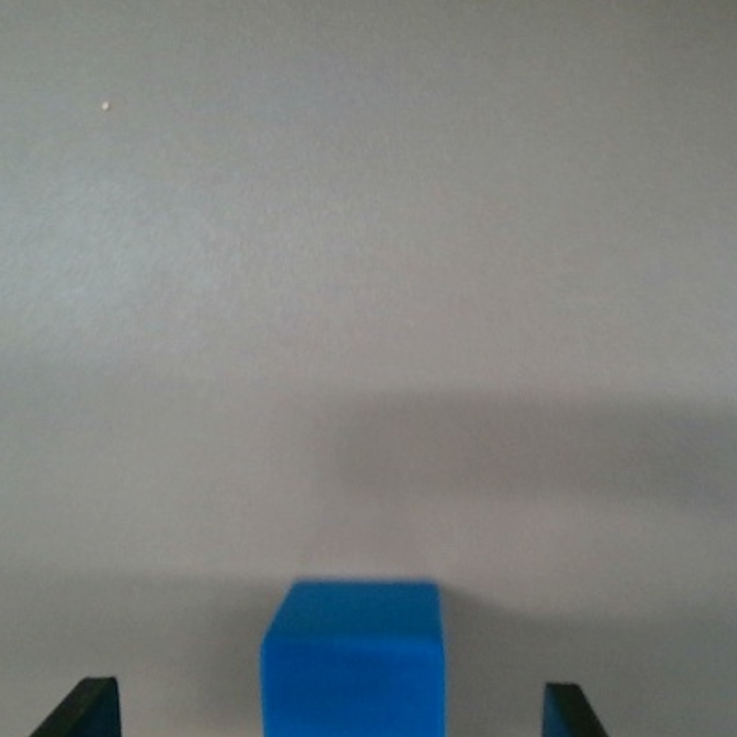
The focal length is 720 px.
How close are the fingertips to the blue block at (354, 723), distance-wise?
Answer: About 3.2 cm
